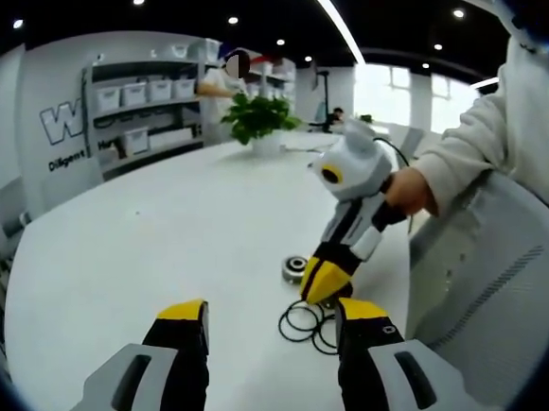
<question>Quick one: depth of point x=362, y=59?</question>
<answer>It's 12.2 ft away.</answer>
<question>So which is further, point x=328, y=355 or point x=208, y=241?</question>
<answer>Point x=208, y=241 sits farther back.</answer>
<question>Next, the distance between point x=300, y=173 and point x=362, y=59.</question>
<answer>It comes to 16.8 ft.</answer>
<question>camera to point x=156, y=157 distance pls</question>
<answer>The depth is 7.7 ft.</answer>
